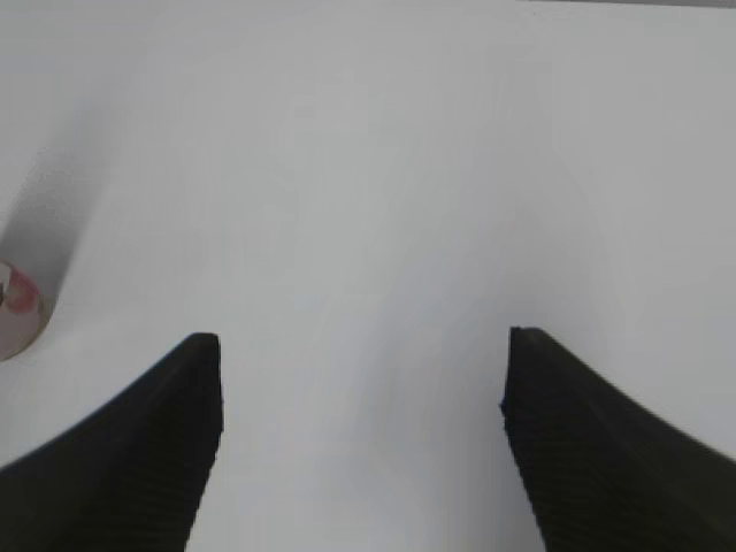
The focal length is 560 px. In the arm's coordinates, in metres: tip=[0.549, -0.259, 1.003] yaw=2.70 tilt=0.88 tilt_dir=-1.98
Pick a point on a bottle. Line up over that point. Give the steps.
Bottle: pixel (24, 307)
Going straight down, the gripper lands at: (373, 472)
Error right in the image ≈ -0.222 m
Error up in the image ≈ 0.103 m
Image right, in the arm's axes = (cos(yaw), sin(yaw)) = (cos(2.70), sin(2.70)) = (-0.904, 0.427)
Image up, in the arm's axes = (-sin(yaw), cos(yaw)) = (-0.427, -0.904)
Move = error right × image right + error up × image up = -0.222 × (-0.904, 0.427) + 0.103 × (-0.427, -0.904) = (0.157, -0.188) m
Goal = tip + move = (0.549, -0.259) + (0.157, -0.188) = (0.706, -0.447) m
Distance to move = √(0.157² + (-0.188)²) = 0.245 m
Lined up already (within 0.02 m)? 0.245 ≥ 0.02, so no
